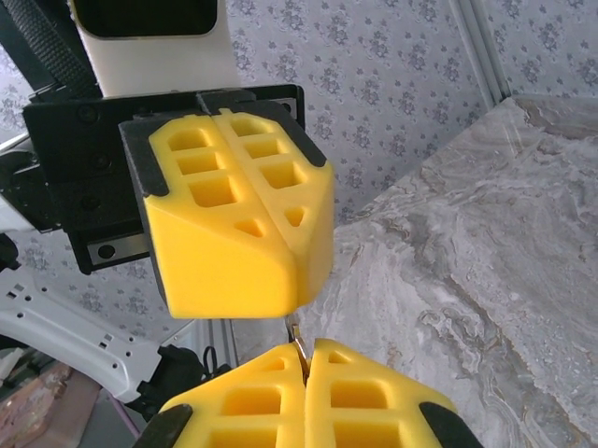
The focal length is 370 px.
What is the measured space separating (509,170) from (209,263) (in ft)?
1.983

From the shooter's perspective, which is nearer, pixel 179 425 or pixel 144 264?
pixel 179 425

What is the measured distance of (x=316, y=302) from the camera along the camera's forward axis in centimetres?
59.1

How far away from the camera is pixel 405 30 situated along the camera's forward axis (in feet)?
2.240

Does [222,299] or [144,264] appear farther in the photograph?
[144,264]

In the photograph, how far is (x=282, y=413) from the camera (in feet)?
0.202

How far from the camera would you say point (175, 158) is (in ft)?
0.294

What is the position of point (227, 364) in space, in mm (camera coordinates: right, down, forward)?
(-121, 233, 600)

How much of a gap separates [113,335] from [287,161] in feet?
1.335

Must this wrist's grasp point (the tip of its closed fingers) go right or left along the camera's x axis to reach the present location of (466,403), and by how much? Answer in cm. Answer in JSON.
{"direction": "right", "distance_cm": 16.2}

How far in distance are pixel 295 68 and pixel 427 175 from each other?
0.312 meters

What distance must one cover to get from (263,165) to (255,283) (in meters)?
0.033

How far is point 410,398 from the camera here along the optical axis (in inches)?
2.53

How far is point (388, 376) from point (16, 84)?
2.216 ft

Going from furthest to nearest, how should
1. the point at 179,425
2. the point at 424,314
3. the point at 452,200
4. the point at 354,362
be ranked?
the point at 452,200 > the point at 424,314 > the point at 354,362 > the point at 179,425

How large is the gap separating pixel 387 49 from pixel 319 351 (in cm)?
72.0

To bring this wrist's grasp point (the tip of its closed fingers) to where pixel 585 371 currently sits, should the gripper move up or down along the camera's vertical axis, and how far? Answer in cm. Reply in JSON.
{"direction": "down", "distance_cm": 9.5}

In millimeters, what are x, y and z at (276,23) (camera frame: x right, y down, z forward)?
(-43, -342, 620)

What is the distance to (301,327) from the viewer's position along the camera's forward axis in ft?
1.871

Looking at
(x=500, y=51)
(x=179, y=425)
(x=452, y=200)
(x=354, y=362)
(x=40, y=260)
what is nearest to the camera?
(x=179, y=425)

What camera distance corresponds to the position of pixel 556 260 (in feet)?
1.350

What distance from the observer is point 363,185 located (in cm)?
77.9

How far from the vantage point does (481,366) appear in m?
0.374

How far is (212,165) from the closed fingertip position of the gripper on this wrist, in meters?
0.056

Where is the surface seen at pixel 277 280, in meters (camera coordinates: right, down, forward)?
(-0.005, 0.011, 0.073)

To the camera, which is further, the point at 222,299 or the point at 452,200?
the point at 452,200

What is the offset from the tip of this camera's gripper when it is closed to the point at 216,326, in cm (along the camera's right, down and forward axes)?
(-16.4, 16.3, 61.0)
